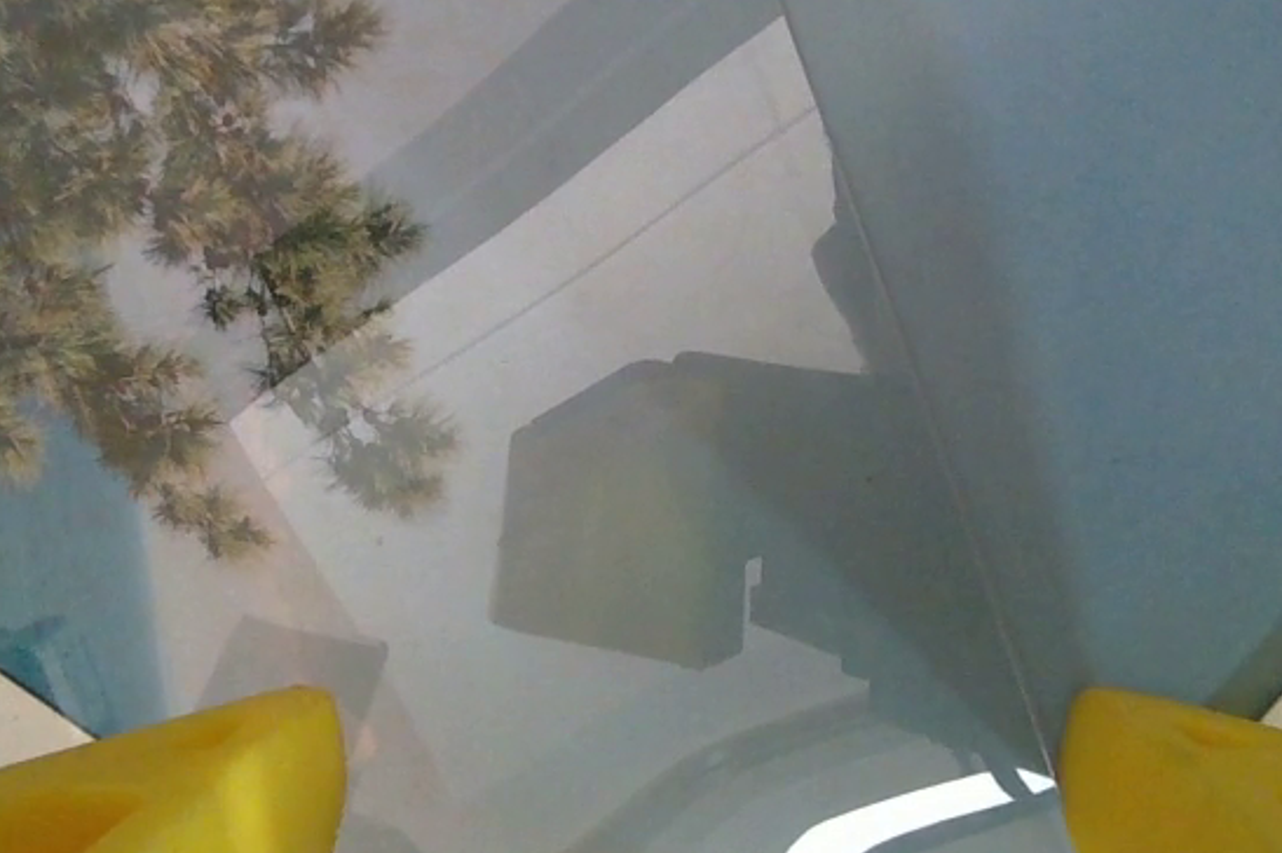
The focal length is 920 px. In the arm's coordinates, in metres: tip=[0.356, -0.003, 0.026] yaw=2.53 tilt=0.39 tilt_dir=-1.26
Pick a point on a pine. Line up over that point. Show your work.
Pine: at (127, 118)
Going straight down, the gripper lands at: (728, 690)
Offset right in the picture ≈ -0.072 m
Offset up in the picture ≈ 0.063 m
Picture right, in the arm's axes = (cos(yaw), sin(yaw)) = (cos(2.53), sin(2.53)) = (-0.819, 0.574)
Picture up, in the arm's axes = (-sin(yaw), cos(yaw)) = (-0.574, -0.819)
Move = offset right × picture right + offset up × picture up = -0.072 × (-0.819, 0.574) + 0.063 × (-0.574, -0.819) = (0.023, -0.093) m
Target = tip + move = (0.356, -0.003) + (0.023, -0.093) = (0.379, -0.096) m
Distance to move = √(0.023² + (-0.093)²) = 0.096 m
Lined up to begin with (within 0.02 m)? 0.096 ≥ 0.02, so no
